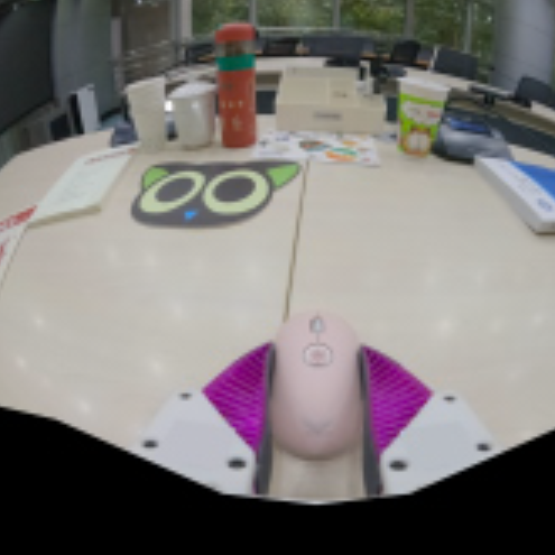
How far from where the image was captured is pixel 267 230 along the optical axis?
31.1 cm

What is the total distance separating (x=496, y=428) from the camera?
14.4cm

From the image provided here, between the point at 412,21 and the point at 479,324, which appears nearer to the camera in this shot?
the point at 479,324

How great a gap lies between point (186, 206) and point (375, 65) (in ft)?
1.51

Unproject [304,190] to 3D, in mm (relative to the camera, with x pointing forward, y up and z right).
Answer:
(367, 112, 33)

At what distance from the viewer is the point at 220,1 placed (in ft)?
9.96

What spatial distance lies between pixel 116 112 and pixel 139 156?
500.7 centimetres

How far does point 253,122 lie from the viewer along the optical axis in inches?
17.88

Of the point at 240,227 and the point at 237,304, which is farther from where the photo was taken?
the point at 240,227

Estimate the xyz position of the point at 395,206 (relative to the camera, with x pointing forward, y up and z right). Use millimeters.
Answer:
(333, 85, 144)

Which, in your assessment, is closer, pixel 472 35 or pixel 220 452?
pixel 220 452

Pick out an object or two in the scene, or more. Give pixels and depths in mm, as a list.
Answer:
- owl-eye design [216,190]: 373 mm
- pale pink mouse [314,388]: 134 mm
- green-and-white container [422,109]: 354 mm
- blue-and-white box [539,190]: 315 mm
- red bottle [237,85]: 392 mm
- white cup [190,109]: 422 mm

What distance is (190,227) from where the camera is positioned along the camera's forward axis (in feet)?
1.05

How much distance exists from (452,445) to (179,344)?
19.8 cm

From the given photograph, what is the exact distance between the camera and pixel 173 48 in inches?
138.26

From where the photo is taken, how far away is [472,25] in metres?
2.65

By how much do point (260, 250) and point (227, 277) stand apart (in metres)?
0.05

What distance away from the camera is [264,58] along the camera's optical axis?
5.957 feet
